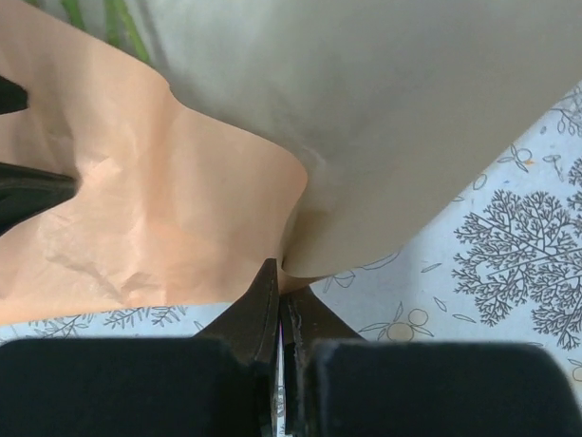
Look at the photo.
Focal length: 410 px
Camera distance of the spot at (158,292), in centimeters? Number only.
19.7
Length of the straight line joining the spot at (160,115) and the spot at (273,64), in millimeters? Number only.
56
